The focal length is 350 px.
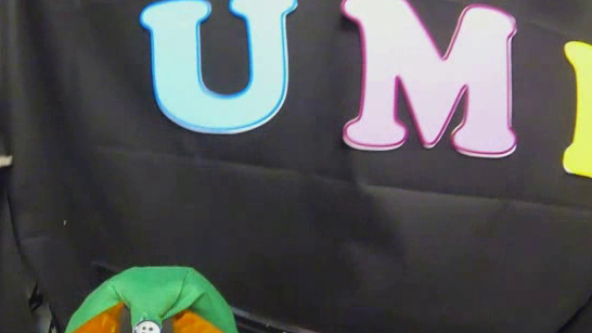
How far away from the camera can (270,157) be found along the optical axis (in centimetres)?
70.1

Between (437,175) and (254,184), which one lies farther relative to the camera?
(254,184)

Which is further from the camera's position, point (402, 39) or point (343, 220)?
point (343, 220)

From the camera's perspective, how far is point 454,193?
655 millimetres

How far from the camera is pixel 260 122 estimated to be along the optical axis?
68.7cm

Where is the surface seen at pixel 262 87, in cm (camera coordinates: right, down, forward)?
(-5.8, -17.3, 66.9)

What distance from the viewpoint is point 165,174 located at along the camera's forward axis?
2.451ft

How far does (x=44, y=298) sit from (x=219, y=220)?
81.3 cm

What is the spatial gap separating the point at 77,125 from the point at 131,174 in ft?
0.69

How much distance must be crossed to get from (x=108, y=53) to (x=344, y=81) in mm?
526

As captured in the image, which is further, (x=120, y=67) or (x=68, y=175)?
(x=68, y=175)

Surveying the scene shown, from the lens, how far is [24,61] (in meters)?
0.73

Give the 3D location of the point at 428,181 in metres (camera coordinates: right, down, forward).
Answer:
(0.265, 0.033, 0.660)

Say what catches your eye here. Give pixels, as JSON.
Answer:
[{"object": "small white button", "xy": [148, 331]}]

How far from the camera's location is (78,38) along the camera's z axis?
0.69 metres

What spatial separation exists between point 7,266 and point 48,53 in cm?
81.9

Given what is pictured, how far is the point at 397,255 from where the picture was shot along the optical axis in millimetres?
700

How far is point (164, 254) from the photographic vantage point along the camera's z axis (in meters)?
0.80
